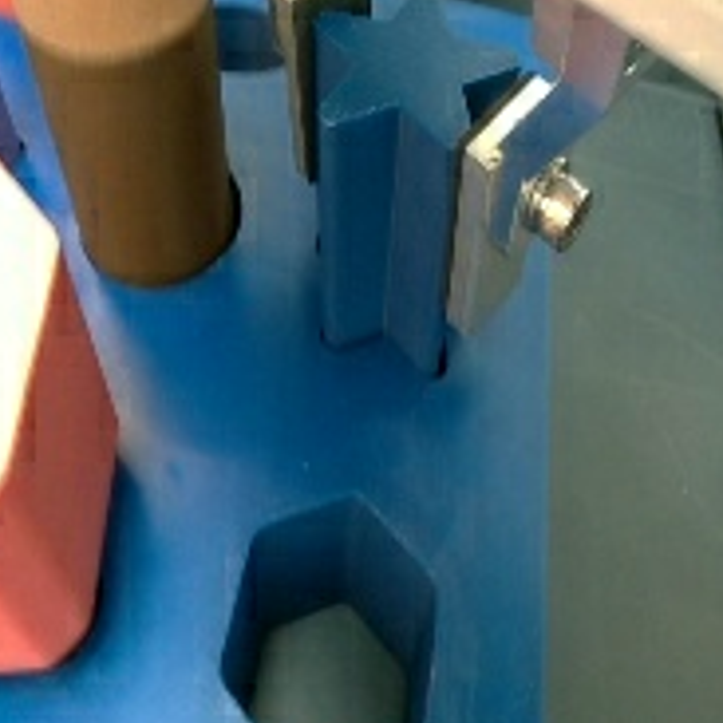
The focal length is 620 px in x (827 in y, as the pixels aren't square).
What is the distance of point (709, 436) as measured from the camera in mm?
215

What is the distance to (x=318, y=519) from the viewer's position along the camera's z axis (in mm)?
141

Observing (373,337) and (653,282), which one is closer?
(373,337)

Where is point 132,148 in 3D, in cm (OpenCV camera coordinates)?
(-4.9, -3.4, 13.1)

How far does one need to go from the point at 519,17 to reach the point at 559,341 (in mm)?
94

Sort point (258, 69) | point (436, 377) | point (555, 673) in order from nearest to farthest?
point (436, 377) → point (555, 673) → point (258, 69)

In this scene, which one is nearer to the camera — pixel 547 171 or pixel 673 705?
pixel 547 171

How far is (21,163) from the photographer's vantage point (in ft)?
0.579

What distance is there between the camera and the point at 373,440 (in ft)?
0.474

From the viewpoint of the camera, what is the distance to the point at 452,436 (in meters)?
0.147

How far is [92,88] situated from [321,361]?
0.068m

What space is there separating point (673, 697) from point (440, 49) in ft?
0.486

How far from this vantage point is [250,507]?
13.5 cm

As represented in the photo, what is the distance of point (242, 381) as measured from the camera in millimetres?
149

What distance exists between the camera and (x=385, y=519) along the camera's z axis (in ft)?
0.447

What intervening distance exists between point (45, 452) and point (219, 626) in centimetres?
4.7

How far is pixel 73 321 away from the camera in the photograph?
102mm

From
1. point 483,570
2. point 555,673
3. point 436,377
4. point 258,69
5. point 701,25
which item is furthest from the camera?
point 258,69

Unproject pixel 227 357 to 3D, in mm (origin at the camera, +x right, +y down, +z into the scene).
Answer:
(-33, -1, 151)

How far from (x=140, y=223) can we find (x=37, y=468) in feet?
0.219

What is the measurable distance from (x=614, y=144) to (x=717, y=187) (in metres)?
0.048

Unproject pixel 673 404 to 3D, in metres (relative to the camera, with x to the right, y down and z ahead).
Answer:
(0.112, 0.012, 0.220)

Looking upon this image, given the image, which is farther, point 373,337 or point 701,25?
point 373,337
